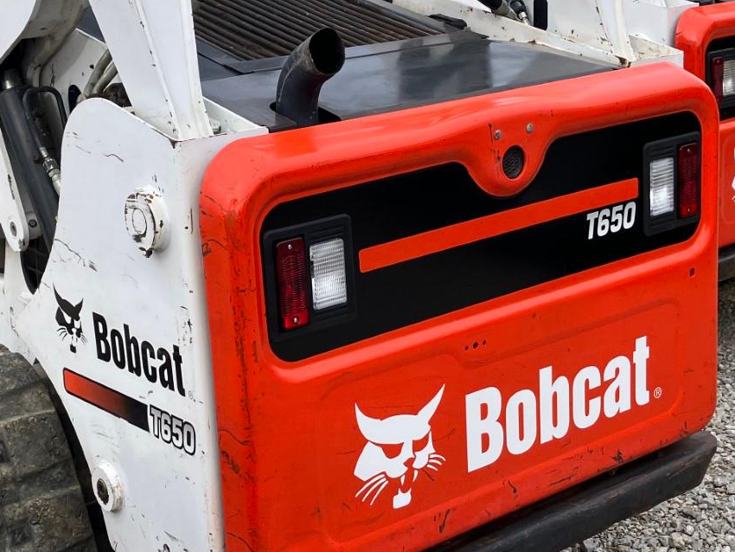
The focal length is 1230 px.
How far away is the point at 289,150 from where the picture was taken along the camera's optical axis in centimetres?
209

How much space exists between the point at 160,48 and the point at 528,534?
1213mm

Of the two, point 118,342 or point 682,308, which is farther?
point 682,308

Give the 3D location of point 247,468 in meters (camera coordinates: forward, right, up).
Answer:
(2.12, -0.21, -0.33)

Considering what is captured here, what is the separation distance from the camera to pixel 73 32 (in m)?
2.56

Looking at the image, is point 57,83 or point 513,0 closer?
point 57,83

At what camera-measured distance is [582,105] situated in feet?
8.18

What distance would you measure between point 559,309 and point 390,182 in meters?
0.52

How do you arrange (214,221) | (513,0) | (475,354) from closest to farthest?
1. (214,221)
2. (475,354)
3. (513,0)

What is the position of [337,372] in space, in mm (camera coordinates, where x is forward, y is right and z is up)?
(2179, -54, -170)

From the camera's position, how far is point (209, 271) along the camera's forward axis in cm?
206

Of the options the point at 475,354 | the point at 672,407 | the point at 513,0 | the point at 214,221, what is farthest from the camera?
the point at 513,0

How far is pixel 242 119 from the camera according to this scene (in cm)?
218

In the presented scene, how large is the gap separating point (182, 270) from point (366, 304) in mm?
348

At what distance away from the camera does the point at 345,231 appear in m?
2.17

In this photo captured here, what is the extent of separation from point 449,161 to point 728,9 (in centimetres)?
257

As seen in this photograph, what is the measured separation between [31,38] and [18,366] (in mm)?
713

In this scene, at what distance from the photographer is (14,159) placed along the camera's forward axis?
262 cm

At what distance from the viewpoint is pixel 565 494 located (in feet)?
8.81

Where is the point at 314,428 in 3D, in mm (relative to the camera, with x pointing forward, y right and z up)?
(2169, -95, -269)

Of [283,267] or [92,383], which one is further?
[92,383]

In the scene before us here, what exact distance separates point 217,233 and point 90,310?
19.5 inches

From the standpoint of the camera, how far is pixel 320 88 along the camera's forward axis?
7.81 ft
